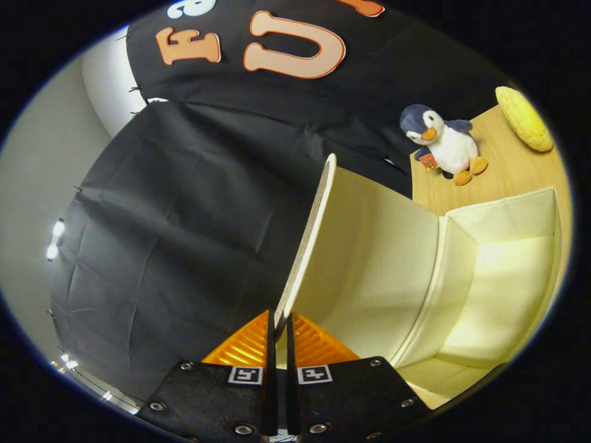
1. Say the depth of the surface at [363, 295].
A) 319 mm
B) 112 mm
C) 159 mm
D) 225 mm
C) 159 mm
2. Is the surface at [136, 167] nearer the camera than the surface at [130, 283], or is it the reverse?
A) the surface at [136, 167]
B) the surface at [130, 283]
B) the surface at [130, 283]
3. depth from camera for the surface at [298, 130]
A) 775 mm
B) 3517 mm
C) 7490 mm
D) 1651 mm
A) 775 mm
4. Need the camera-distance difference: the surface at [183, 181] minus the surface at [316, 303].
A) 944 mm
B) 1559 mm
C) 571 mm
C) 571 mm
